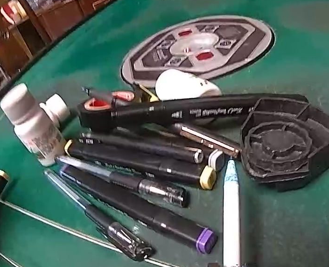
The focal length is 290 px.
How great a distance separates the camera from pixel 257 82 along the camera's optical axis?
0.254 m

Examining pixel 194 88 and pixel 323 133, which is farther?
pixel 194 88

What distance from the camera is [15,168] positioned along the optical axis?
0.296 metres

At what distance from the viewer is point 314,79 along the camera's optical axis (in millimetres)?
236

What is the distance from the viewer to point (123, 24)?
532 mm

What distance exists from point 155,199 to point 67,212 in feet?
0.251

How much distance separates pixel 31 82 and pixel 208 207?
17.45 inches

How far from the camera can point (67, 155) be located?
25.8 centimetres

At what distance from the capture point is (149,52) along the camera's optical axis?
0.379 meters

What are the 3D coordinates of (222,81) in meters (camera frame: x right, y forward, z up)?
(0.054, 0.272, 0.051)

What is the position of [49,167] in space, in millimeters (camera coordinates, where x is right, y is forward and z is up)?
(-116, 270, -27)

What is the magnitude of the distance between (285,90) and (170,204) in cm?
14.2

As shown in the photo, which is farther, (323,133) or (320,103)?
(320,103)

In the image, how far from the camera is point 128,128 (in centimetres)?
24.1

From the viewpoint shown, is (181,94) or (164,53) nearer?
(181,94)

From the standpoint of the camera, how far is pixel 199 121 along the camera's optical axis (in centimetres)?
22.7

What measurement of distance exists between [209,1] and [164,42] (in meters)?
0.172
